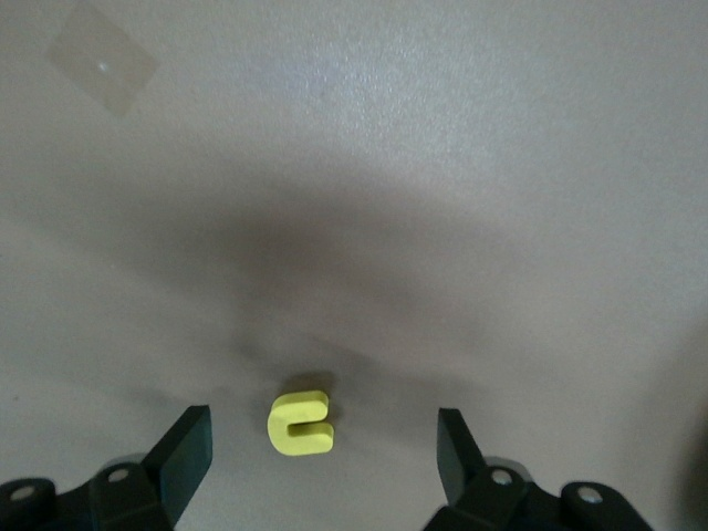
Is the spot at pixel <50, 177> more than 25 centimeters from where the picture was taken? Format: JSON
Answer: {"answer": false}
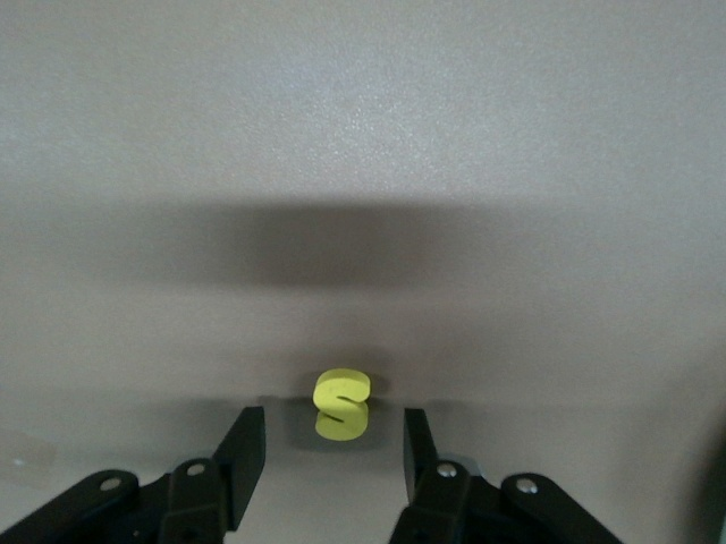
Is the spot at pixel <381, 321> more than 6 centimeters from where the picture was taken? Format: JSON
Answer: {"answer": true}
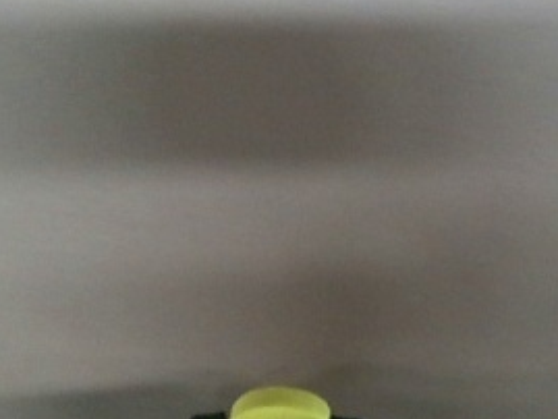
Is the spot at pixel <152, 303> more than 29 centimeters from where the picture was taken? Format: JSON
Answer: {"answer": false}
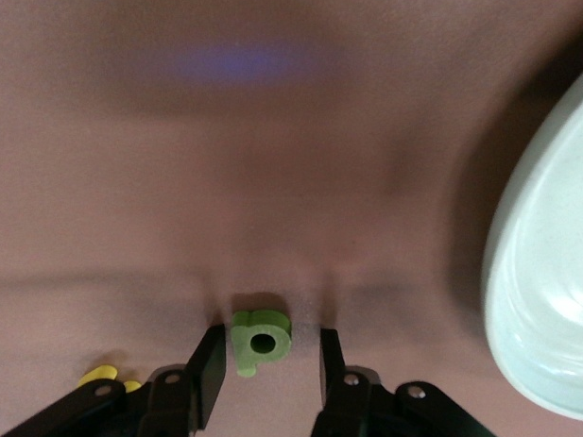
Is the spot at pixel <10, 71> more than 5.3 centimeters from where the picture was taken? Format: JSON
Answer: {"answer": true}
